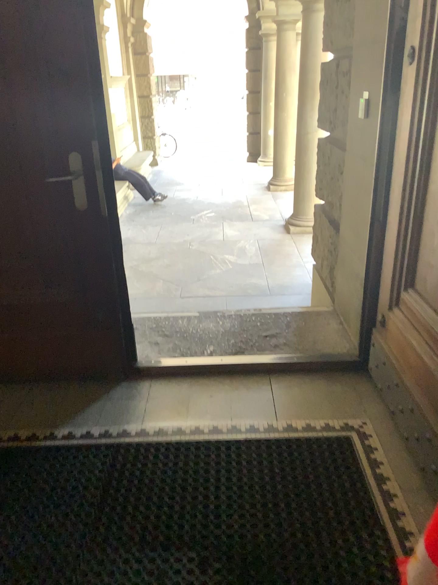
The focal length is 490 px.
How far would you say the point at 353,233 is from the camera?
276 cm

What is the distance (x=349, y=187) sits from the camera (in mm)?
2896

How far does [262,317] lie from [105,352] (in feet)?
3.56

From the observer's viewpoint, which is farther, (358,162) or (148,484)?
(358,162)

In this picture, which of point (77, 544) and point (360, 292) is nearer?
point (77, 544)

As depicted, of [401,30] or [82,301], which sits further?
[82,301]

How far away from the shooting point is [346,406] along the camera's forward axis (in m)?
2.23

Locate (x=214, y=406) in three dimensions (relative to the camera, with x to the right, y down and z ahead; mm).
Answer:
(-17, 565, 2277)

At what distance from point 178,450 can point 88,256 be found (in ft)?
3.04

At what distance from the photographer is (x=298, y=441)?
2029 mm

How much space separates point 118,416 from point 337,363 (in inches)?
44.4

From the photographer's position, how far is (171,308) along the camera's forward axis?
196 inches

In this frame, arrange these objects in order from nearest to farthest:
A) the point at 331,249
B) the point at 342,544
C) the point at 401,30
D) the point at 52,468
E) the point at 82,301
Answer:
the point at 342,544, the point at 401,30, the point at 52,468, the point at 82,301, the point at 331,249

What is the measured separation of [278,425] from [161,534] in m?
0.70

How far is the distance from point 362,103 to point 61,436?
2.09m

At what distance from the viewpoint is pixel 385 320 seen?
6.95 ft

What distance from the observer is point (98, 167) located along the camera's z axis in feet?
6.70

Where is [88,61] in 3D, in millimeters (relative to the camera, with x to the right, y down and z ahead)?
(-502, -871, 1885)

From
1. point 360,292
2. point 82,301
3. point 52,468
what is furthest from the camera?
point 360,292

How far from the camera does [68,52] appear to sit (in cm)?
185

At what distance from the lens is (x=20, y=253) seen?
2.19 metres

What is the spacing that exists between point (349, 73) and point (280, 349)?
1630 millimetres

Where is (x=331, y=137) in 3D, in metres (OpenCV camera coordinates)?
(0.75, -0.99, 3.24)
